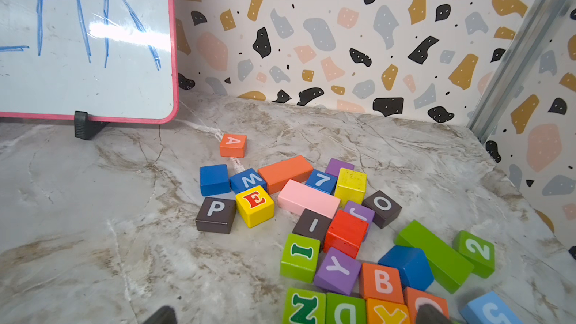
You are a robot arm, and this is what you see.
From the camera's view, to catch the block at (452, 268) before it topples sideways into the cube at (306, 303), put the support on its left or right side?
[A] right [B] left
[B]
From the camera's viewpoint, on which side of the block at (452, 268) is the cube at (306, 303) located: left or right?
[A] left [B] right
[A]
